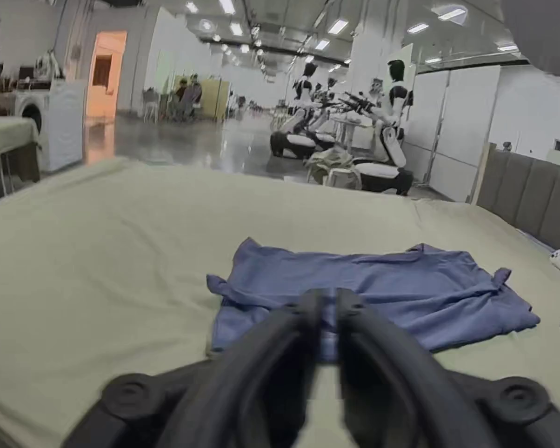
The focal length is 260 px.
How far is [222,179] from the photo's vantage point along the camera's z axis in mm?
1063

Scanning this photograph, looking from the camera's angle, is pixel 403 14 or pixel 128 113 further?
pixel 128 113

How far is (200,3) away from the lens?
20.500 feet

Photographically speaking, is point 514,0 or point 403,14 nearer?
point 514,0

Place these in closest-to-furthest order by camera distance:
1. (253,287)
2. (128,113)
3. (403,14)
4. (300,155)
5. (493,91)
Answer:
(253,287), (493,91), (300,155), (403,14), (128,113)

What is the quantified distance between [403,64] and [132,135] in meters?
4.699

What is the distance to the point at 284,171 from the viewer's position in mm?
3341

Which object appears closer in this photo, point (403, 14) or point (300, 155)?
point (300, 155)

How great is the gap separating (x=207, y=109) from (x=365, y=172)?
6.470 metres

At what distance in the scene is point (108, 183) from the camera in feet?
2.669

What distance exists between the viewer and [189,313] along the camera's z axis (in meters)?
0.392

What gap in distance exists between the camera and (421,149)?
3522 millimetres

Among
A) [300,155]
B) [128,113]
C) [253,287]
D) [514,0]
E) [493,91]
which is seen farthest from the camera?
[128,113]

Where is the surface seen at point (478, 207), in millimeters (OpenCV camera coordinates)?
(1069, -49, 1162)

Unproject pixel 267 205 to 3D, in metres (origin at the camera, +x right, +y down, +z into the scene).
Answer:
(-0.041, -0.060, 0.862)

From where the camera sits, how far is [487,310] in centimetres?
40.7

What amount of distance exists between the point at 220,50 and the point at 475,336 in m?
9.284

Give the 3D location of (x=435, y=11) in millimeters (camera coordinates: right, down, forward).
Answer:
(4585, -6439, 5238)

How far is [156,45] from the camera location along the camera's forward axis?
5689mm

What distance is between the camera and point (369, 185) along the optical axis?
262.6 centimetres

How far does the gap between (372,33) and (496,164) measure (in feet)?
18.997

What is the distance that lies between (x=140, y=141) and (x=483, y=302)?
4.874 metres

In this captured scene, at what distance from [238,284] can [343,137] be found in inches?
182.77
